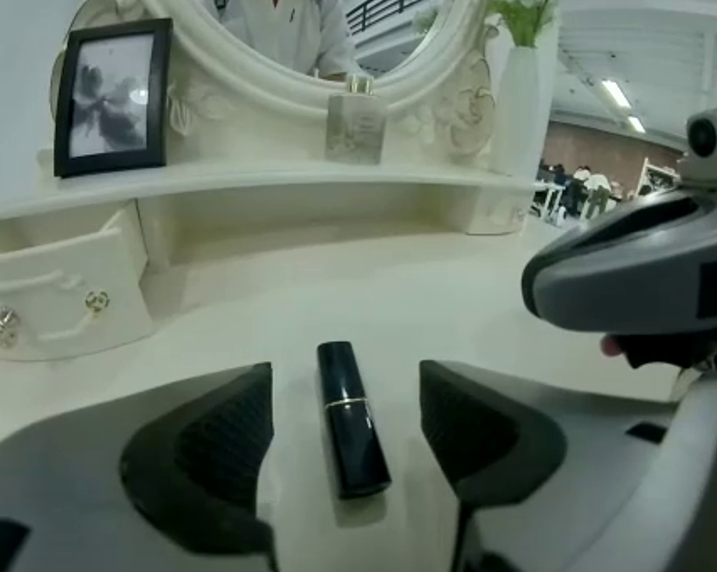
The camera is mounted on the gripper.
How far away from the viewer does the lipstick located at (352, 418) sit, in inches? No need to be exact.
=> About 5 inches
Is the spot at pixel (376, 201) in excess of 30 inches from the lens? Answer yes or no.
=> No
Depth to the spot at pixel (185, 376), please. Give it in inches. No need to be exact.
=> About 5 inches
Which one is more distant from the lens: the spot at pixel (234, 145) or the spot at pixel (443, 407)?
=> The spot at pixel (234, 145)
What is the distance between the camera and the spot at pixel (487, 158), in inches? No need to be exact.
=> About 16 inches
